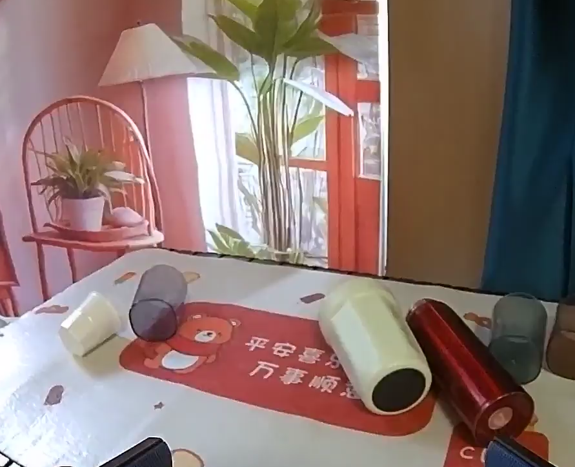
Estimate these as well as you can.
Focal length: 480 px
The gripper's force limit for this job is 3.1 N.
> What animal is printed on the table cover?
A cartoon bear
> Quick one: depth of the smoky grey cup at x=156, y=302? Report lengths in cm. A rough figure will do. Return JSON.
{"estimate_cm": 58}
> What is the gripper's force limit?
The gripper's force limit is 3.1 N.
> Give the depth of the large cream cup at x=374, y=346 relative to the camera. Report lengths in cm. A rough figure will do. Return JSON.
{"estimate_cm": 43}
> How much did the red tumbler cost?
The photo doesn't show what the red tumbler cost, so I can't tell.
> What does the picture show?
Several cups and tumblers lie or stand on a white table cover with a red cartoon print, in front of a backdrop of a plant, chair and lamp.
